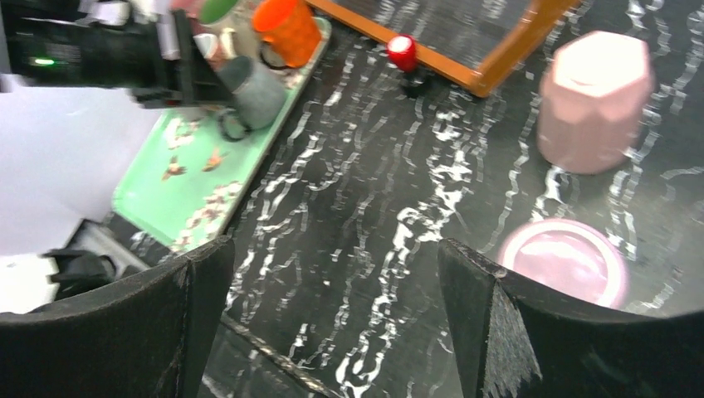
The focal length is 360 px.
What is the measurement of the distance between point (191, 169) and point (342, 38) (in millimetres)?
339

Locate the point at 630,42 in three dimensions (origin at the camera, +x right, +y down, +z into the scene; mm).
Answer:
(208, -120, 267)

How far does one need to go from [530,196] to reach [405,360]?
8.12 inches

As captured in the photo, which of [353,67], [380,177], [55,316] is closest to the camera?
[55,316]

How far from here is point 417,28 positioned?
52.2 centimetres

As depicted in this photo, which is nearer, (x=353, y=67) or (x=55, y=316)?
(x=55, y=316)

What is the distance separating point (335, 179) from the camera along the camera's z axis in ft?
1.577

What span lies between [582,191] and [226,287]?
340 millimetres

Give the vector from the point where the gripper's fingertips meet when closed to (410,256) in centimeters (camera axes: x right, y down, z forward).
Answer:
(7.1, 4.1, 24.5)

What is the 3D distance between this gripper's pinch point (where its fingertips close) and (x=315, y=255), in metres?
0.304

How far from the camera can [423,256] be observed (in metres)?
0.388

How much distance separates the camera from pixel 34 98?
23.44 inches

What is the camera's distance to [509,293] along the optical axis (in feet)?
0.280

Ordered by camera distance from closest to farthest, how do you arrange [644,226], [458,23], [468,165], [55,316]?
[55,316]
[644,226]
[468,165]
[458,23]

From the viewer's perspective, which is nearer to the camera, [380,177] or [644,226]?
[644,226]

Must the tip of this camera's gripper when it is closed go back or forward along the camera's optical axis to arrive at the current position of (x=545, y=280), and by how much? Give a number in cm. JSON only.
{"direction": "forward", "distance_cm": 10.5}

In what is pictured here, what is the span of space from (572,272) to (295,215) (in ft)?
1.088

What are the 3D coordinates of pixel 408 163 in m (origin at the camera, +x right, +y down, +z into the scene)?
(0.068, -0.048, 0.441)

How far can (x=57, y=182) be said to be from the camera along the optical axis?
0.655m

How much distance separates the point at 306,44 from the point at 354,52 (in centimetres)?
7.7

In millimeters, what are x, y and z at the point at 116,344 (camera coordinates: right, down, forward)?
(-50, 30, 75)

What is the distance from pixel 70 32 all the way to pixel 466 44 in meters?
0.434

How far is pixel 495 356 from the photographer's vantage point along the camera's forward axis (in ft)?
0.300

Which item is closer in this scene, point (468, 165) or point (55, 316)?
point (55, 316)

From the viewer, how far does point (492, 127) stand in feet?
1.348

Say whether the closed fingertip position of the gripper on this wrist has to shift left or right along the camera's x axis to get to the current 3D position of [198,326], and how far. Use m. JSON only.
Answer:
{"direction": "left", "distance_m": 0.042}

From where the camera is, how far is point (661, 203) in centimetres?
31.3
